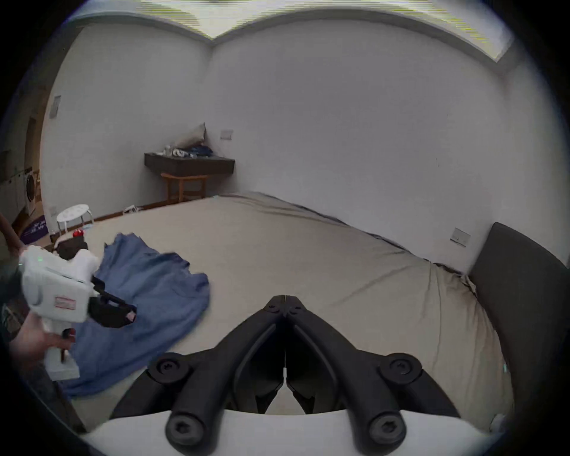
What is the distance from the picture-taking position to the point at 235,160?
152.1cm

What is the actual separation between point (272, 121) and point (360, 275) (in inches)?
51.68

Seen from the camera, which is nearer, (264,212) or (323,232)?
(323,232)

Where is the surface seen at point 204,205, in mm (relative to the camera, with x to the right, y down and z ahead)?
(-481, -135, 936)

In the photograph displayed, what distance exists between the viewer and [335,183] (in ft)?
3.793

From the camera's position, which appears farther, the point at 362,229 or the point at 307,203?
the point at 307,203

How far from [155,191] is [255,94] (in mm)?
1615

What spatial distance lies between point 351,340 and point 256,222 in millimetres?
686

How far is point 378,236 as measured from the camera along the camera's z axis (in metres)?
1.091

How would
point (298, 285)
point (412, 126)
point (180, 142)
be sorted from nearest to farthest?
point (298, 285) → point (412, 126) → point (180, 142)

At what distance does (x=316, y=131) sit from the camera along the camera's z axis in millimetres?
1105

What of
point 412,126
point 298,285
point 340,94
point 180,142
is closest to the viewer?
point 298,285

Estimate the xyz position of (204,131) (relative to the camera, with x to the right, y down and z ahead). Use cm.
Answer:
(-92.8, -112.4, 161.7)

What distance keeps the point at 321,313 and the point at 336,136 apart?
1.118m

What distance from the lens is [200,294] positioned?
366mm

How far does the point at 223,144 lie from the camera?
154.5 cm

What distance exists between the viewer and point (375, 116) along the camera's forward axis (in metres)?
0.878

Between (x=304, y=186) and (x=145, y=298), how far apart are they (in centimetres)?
120.3

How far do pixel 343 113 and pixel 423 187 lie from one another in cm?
75.3

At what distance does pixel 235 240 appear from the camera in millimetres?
665

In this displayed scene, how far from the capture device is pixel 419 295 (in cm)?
53.9

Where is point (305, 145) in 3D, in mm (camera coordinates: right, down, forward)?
(159, -626, 1176)
